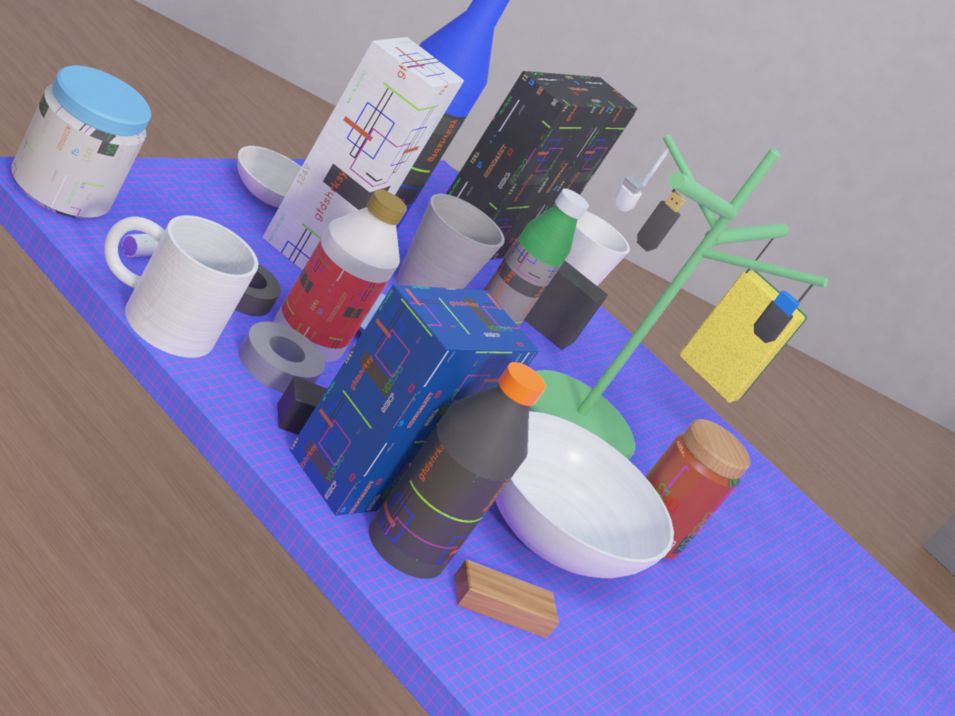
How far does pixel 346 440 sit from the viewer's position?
1.00m

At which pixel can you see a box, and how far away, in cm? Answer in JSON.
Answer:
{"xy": [403, 389], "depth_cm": 95.9}

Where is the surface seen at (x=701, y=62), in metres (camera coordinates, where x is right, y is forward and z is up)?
(0.665, 4.114, 0.878)

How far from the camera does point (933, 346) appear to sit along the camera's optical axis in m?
4.67

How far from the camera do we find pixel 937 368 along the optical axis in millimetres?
4712

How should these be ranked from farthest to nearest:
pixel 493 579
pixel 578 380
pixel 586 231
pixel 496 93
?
pixel 496 93, pixel 586 231, pixel 578 380, pixel 493 579

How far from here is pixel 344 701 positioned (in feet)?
7.18

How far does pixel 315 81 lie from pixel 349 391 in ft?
10.65

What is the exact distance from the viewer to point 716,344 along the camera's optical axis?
4.544 ft

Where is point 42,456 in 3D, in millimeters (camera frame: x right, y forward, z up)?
(-709, 2259, -160)

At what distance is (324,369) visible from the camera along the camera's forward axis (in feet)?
3.79

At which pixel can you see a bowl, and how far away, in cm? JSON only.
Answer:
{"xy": [584, 503], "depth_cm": 118.6}

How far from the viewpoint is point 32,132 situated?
110.3 centimetres

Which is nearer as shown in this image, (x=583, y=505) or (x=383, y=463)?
(x=383, y=463)

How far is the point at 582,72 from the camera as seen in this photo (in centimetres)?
411.9

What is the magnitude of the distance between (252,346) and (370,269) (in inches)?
4.46

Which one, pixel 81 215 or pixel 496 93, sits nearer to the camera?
pixel 81 215

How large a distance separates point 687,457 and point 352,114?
41.3 cm

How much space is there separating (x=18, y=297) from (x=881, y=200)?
9.240 ft
